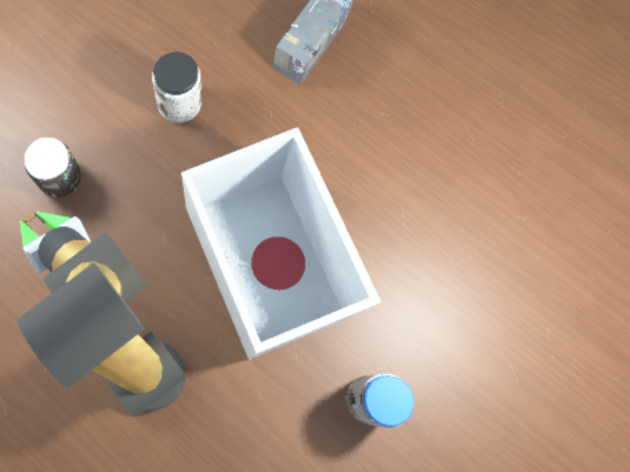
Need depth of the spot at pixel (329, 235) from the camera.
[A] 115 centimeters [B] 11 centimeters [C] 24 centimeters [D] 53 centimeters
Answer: A
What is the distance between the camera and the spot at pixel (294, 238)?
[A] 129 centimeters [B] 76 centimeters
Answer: A
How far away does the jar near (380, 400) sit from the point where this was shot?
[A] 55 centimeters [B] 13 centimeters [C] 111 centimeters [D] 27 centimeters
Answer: C
